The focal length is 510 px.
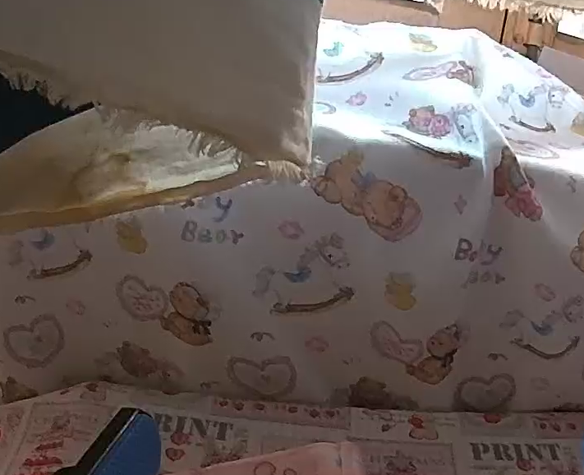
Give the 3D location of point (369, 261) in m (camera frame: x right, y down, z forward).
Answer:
(0.034, 0.011, 0.224)

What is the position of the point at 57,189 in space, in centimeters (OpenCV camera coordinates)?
(-8.7, -1.8, 17.2)

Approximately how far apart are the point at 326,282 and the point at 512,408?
134 millimetres

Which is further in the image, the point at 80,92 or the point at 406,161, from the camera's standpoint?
the point at 406,161

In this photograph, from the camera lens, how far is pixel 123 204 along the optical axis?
17.4cm

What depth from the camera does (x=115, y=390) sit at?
254 mm

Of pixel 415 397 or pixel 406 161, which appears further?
pixel 415 397

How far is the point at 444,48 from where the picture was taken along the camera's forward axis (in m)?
0.245

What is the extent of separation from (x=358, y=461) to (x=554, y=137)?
0.670 ft

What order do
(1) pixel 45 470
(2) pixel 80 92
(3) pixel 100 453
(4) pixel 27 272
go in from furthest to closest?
1. (4) pixel 27 272
2. (1) pixel 45 470
3. (2) pixel 80 92
4. (3) pixel 100 453

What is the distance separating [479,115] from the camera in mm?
209

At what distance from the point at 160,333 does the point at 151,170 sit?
0.106 meters

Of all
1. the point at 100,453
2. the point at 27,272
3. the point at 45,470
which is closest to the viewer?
the point at 100,453

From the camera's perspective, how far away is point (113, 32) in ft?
0.372

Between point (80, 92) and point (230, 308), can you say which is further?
point (230, 308)

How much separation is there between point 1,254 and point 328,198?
0.169m

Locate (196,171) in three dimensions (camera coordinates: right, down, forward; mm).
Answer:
(-33, -23, 173)

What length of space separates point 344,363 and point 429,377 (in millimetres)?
46

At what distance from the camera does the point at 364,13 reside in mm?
316

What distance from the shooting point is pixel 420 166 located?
0.671 ft

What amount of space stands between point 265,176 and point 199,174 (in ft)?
0.080

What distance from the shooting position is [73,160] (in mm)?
172

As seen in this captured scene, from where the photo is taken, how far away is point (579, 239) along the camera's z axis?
20.4 centimetres
